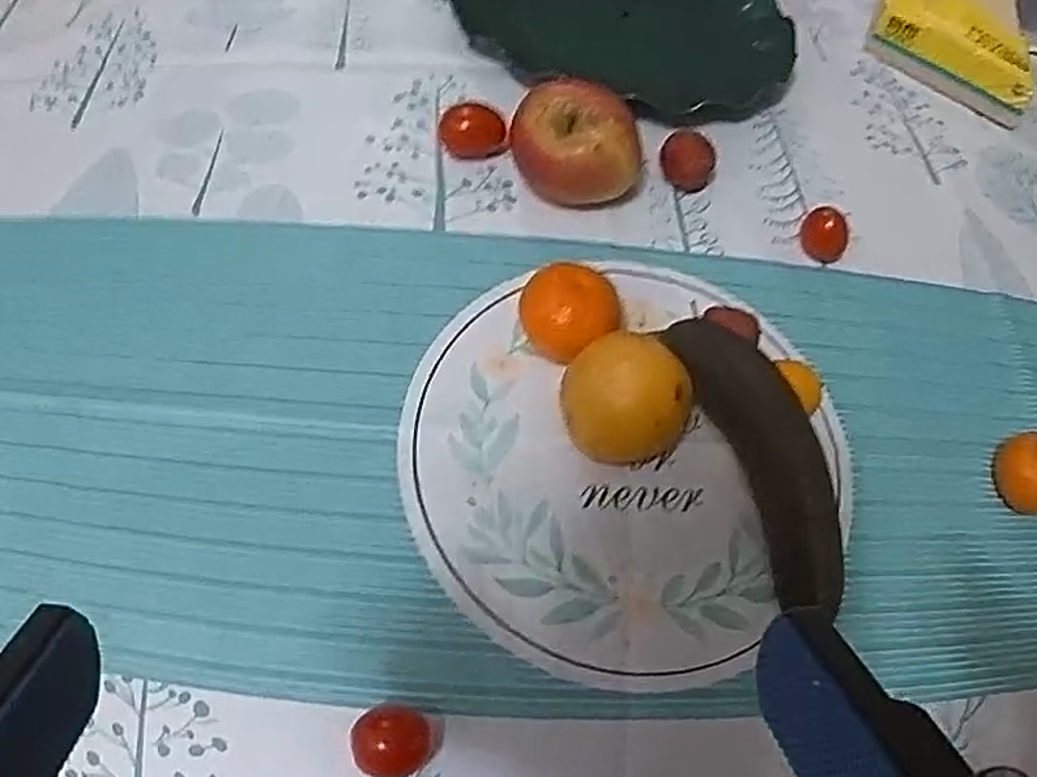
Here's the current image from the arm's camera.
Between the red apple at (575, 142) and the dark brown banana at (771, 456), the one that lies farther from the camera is the red apple.
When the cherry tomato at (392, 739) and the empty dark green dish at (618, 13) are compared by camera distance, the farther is the empty dark green dish.
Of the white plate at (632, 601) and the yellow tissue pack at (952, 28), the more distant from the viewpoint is the yellow tissue pack.
